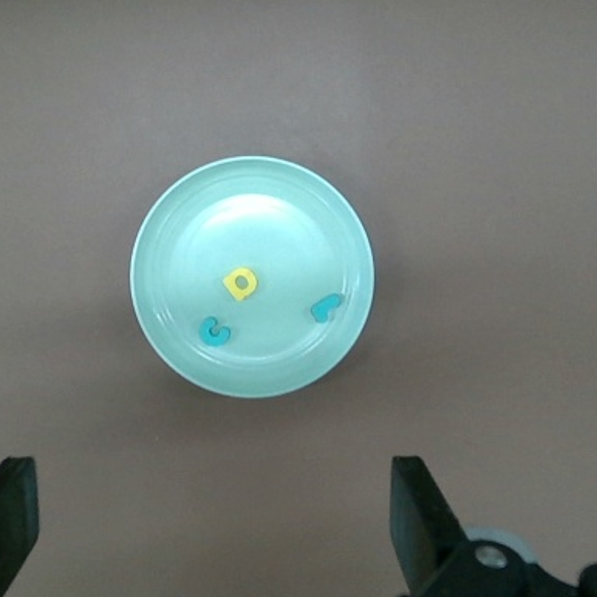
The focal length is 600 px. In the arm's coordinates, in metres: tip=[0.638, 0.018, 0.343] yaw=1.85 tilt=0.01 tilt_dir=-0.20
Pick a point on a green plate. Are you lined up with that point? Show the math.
Green plate: at (254, 255)
Spot straight below the gripper: (243, 278)
Offset right in the picture ≈ 0.009 m
Offset up in the picture ≈ 0.018 m
Picture right, in the arm's axes = (cos(yaw), sin(yaw)) = (cos(1.85), sin(1.85)) = (-0.276, 0.961)
Picture up, in the arm's axes = (-sin(yaw), cos(yaw)) = (-0.961, -0.276)
Move = offset right · picture right + offset up · picture up = 0.009 · (-0.276, 0.961) + 0.018 · (-0.961, -0.276) = (-0.020, 0.004) m
New position = tip + move = (0.638, 0.018) + (-0.020, 0.004) = (0.618, 0.022) m
Distance to move = √((-0.020)² + 0.004²) = 0.02040 m
Lined up (within 0.02 m)? 0.02040 ≥ 0.02, so no
